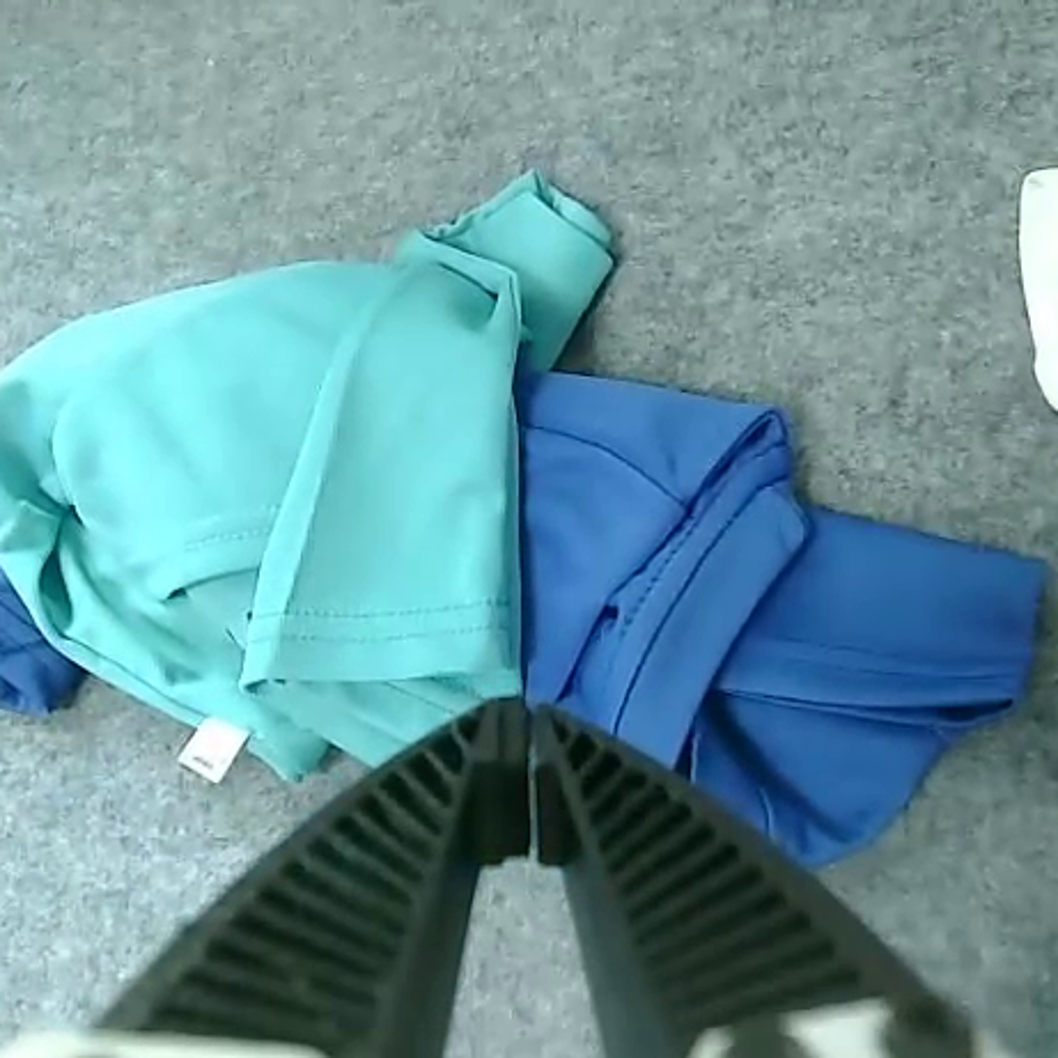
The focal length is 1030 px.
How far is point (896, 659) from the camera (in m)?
0.248
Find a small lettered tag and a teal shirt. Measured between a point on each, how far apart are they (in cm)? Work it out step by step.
Small lettered tag: at (214, 744), depth ≈ 29.0 cm
Teal shirt: at (251, 476), depth ≈ 28.3 cm
Difference across the image ≈ 7.5 cm
Depth difference = 29.0 − 28.3 = 0.7 cm
Distance = √(difference across the image² + depth difference²) = √(7.5² + 0.7²) = 7.5 cm
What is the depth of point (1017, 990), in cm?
23.2
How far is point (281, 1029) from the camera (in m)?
0.080
